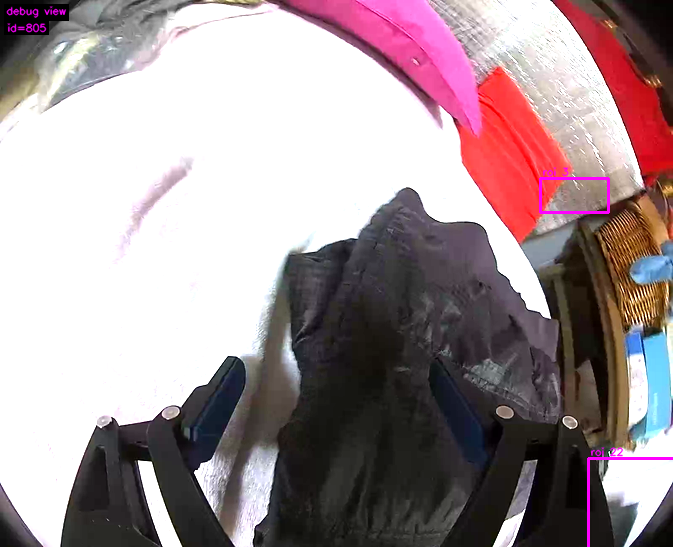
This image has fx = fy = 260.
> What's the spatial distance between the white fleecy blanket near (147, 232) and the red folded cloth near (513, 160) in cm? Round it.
71 cm
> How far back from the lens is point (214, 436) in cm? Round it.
7 cm
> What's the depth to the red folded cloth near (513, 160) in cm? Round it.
47 cm
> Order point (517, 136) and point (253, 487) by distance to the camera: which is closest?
Point (253, 487)
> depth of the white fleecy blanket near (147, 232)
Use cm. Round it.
12 cm
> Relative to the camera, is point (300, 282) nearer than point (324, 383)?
No
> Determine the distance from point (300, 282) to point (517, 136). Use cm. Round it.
68 cm
